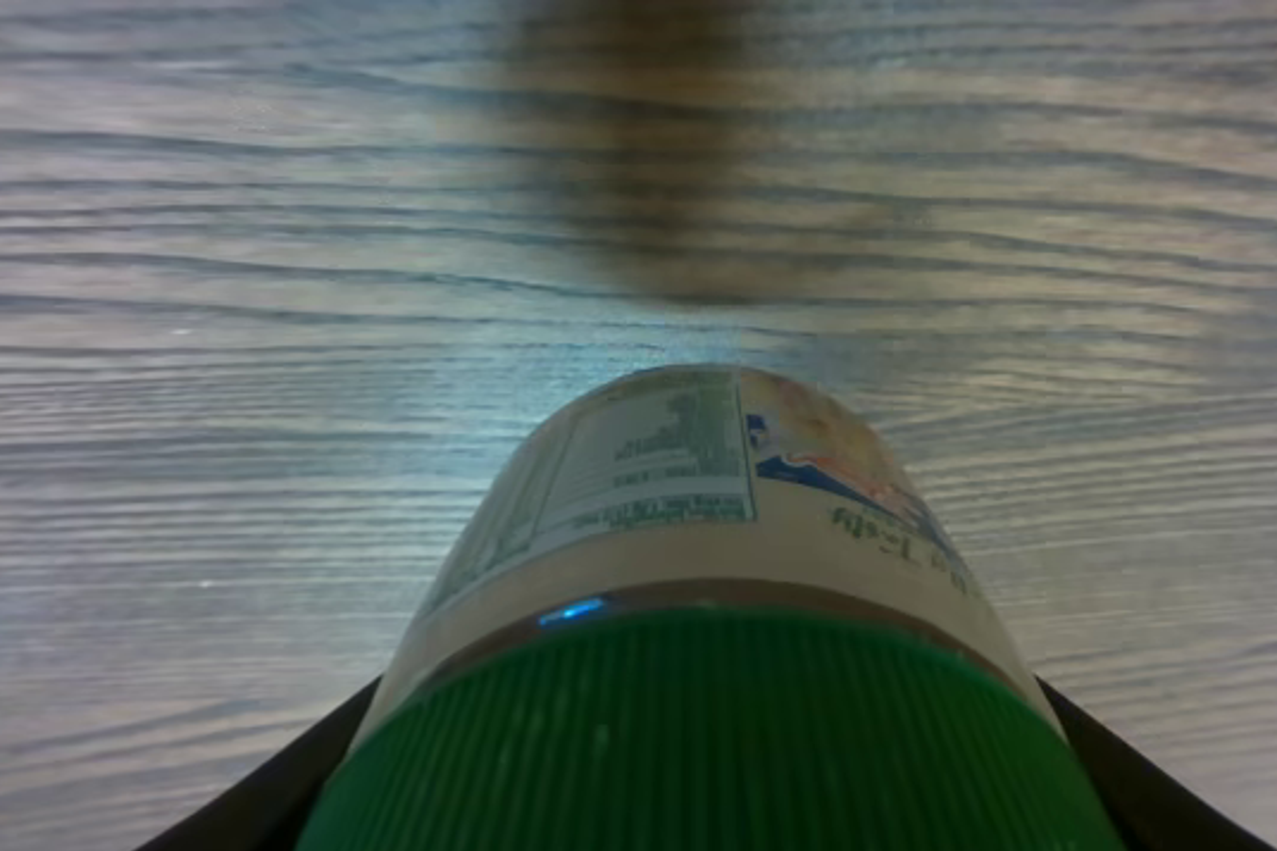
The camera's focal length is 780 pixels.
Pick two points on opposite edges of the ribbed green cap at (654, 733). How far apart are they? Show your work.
True size ≈ 5.6 cm
Endpoints: (377, 733), (1054, 733)
Size in pixels = 1054 - 377 = 677 px
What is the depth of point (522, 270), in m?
0.149
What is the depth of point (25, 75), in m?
0.122
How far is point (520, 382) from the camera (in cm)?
16.4
